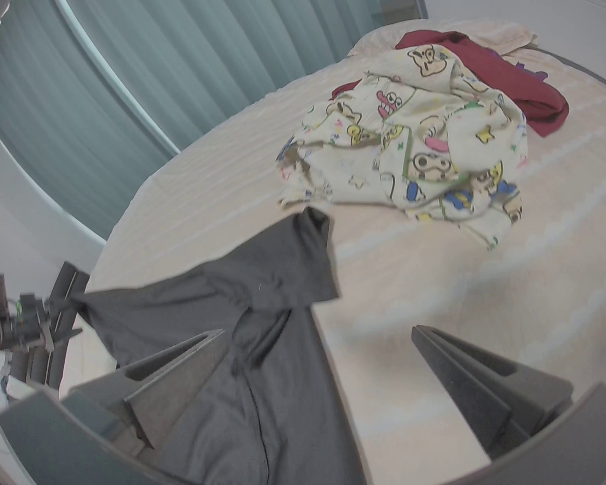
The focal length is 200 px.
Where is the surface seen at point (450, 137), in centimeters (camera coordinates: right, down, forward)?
(12.9, -9.0, 13.6)

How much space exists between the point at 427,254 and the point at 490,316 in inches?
2.98

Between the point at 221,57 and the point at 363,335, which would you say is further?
the point at 221,57

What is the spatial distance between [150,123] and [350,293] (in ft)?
5.475

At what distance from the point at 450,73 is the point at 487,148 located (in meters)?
0.108

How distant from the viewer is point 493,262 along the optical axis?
5.11 inches

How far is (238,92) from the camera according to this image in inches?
42.29

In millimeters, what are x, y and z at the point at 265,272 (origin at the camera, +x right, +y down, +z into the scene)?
(-38, 30, 200)

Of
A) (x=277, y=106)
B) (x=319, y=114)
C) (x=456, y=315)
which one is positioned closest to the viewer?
(x=456, y=315)

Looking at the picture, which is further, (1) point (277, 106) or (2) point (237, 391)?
(1) point (277, 106)

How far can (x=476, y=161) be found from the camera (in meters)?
0.124

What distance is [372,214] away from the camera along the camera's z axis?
21.2cm

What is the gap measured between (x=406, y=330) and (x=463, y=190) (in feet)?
0.419

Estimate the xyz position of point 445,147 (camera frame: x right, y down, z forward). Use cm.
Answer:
(12.6, -8.3, 14.3)

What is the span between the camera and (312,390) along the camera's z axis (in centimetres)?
14.1

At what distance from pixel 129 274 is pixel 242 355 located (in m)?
0.472

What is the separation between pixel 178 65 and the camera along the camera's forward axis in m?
0.855

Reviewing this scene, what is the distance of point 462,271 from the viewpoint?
0.141 meters

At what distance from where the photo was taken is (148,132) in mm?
1116

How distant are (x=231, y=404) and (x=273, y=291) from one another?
0.124 metres

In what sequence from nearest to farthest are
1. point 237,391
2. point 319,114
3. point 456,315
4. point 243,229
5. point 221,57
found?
point 456,315 < point 237,391 < point 319,114 < point 243,229 < point 221,57

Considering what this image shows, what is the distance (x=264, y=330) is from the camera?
184mm

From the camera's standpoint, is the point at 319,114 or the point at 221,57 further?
the point at 221,57
